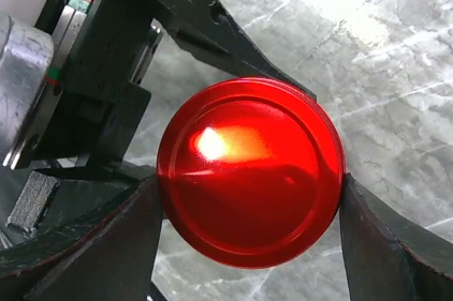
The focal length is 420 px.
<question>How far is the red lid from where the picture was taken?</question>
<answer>0.139 m</answer>
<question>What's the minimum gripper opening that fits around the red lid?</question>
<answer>0.063 m</answer>
